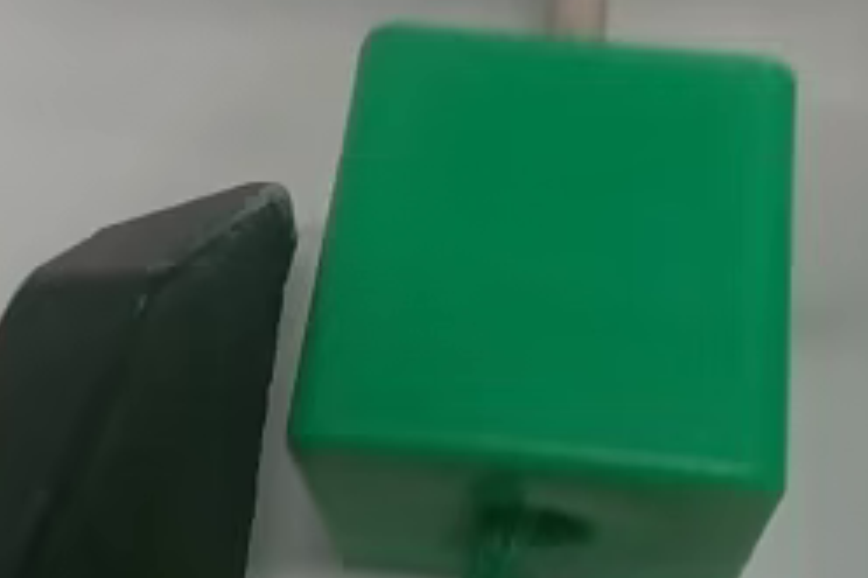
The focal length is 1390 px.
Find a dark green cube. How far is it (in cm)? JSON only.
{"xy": [551, 296], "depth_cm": 8.3}
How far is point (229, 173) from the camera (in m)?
0.115
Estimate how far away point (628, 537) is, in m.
0.086
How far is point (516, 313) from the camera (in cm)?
8.2
